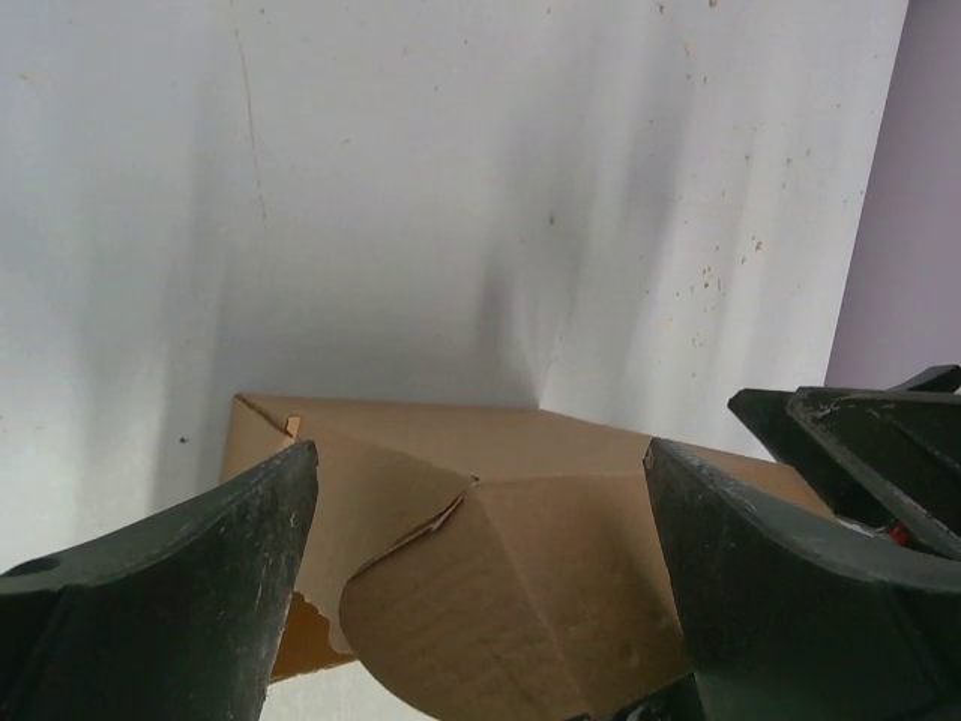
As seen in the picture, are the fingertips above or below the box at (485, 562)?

Above

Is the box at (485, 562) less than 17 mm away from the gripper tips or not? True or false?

False

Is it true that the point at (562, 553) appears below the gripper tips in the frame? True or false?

True

